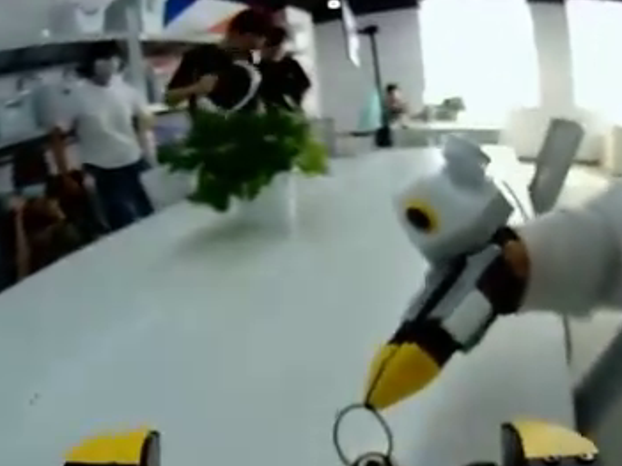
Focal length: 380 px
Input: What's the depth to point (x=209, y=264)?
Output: 719mm.
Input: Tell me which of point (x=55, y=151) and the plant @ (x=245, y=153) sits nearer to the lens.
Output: The plant @ (x=245, y=153).
